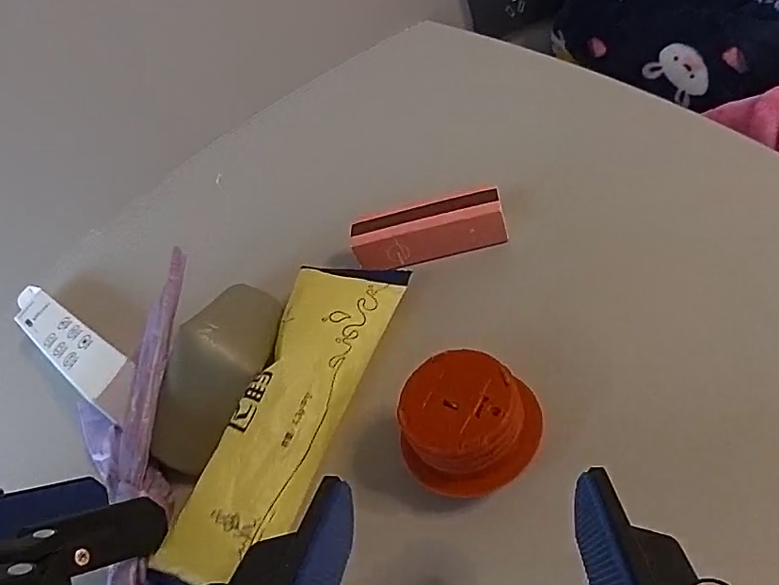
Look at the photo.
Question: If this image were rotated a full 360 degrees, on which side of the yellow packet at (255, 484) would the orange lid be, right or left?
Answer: right

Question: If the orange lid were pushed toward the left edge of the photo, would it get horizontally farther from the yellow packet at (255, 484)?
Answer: no

